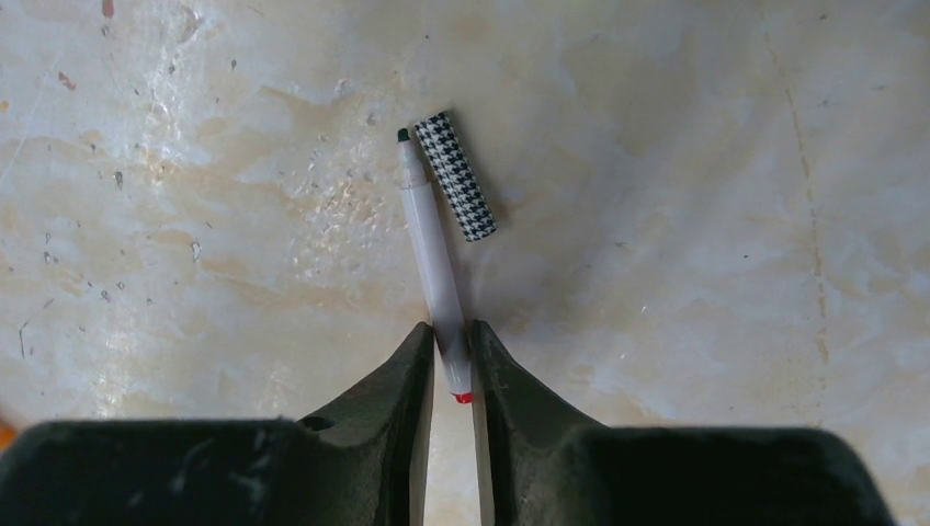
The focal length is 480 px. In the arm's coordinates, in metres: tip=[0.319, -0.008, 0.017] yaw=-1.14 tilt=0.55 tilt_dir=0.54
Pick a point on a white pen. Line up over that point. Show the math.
White pen: pixel (431, 251)
Where the gripper would land: (452, 331)
Error right in the image ≈ -0.005 m
Error up in the image ≈ 0.027 m
Image right, in the arm's axes = (cos(yaw), sin(yaw)) = (cos(-1.14), sin(-1.14)) = (0.418, -0.909)
Image up, in the arm's axes = (-sin(yaw), cos(yaw)) = (0.909, 0.418)
Move = error right × image right + error up × image up = -0.005 × (0.418, -0.909) + 0.027 × (0.909, 0.418) = (0.022, 0.016) m
Goal = tip + move = (0.319, -0.008) + (0.022, 0.016) = (0.341, 0.008) m
Distance to move = √(0.022² + 0.016²) = 0.027 m
Lined up already (within 0.02 m)? 0.027 ≥ 0.02, so no
